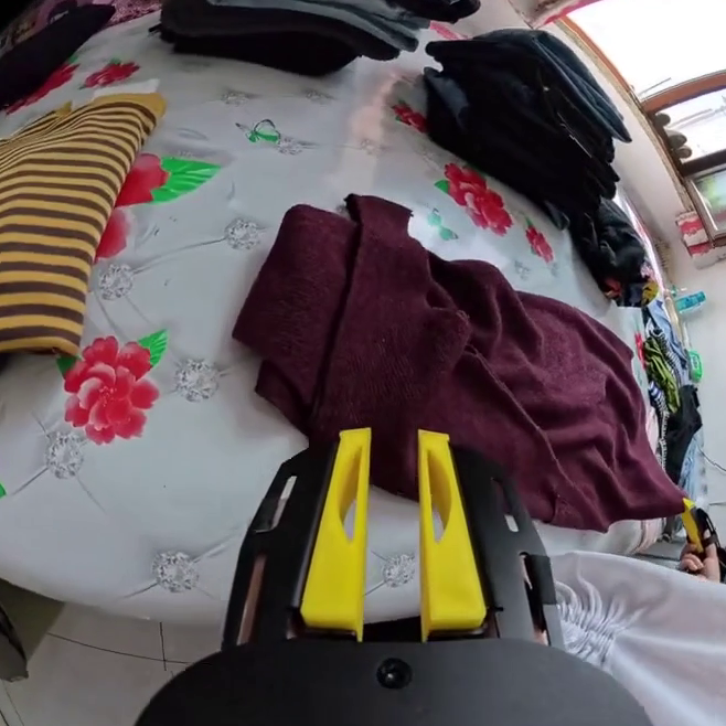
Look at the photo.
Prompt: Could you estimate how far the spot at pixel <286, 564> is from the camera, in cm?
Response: 6.3 cm

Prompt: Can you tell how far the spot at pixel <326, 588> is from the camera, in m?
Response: 0.058 m

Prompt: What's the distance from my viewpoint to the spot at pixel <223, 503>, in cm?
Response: 17.7 cm

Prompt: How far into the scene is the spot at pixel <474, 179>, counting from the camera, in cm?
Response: 41.6 cm

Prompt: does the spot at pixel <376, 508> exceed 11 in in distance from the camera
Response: No

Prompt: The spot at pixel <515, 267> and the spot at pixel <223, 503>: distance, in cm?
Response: 43.7 cm

